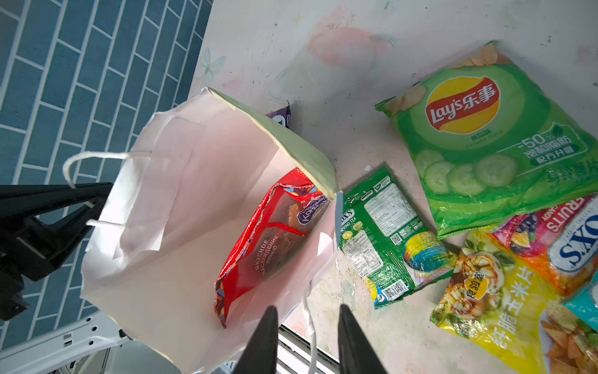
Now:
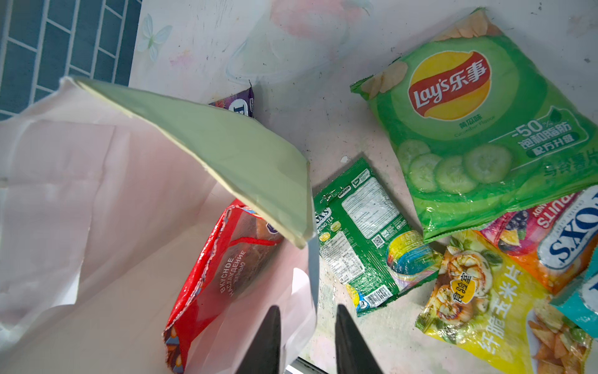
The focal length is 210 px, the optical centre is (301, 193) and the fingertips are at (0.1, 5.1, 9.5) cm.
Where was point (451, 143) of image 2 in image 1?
[462, 153]
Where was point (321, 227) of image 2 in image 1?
[345, 225]
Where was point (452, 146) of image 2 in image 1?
[463, 156]
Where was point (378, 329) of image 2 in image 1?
[394, 325]
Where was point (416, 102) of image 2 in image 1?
[432, 118]
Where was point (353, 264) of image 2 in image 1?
[373, 259]
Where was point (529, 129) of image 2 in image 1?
[533, 142]
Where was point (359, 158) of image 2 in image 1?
[381, 167]
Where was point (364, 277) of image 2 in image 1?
[382, 272]
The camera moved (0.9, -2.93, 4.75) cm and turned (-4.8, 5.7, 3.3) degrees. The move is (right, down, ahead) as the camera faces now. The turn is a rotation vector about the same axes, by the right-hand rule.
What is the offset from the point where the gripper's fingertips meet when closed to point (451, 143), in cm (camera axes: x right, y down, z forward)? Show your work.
Same point in image 1: (462, 153)
Lens distortion: small
Corrected for the turn = (462, 153) rotated by (4.8, -5.7, -3.3) degrees = (431, 129)
Disparity in x = 431 - 451 = -20 px
Pixels from centre = 431 - 301 = 130 px
Depth = (focal length * move right - pixels from centre * move ahead) / disparity = (210 * 0.9 - 130 * 4.75) / (-20) = (189 - 617.5) / (-20) = -428.5 / (-20) = 21.4 cm
Right of the camera: about 15.2 cm
Down from the camera: about -4.8 cm
From the fingertips = (right, down, depth) - fingertips = (15.2, -4.8, 21.4) - (0.1, 5.1, 9.5) = (15.1, -9.9, 11.9) cm
Is that point where the fingertips would close? no
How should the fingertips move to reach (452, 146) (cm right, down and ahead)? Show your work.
Same point in image 1: (463, 156)
Lens distortion: small
Corrected for the turn = (463, 156) rotated by (4.8, -5.7, -3.3) degrees = (432, 132)
Disparity in x = 432 - 452 = -20 px
Pixels from centre = 432 - 301 = 131 px
Depth = (focal length * move right - pixels from centre * move ahead) / disparity = (210 * 0.9 - 131 * 4.75) / (-20) = (189 - 622.25) / (-20) = -433.25 / (-20) = 21.7 cm
Right of the camera: about 15.6 cm
Down from the camera: about -4.5 cm
From the fingertips = (right, down, depth) - fingertips = (15.6, -4.5, 21.7) - (0.1, 5.1, 9.5) = (15.5, -9.6, 12.2) cm
Is that point where the fingertips would close? no
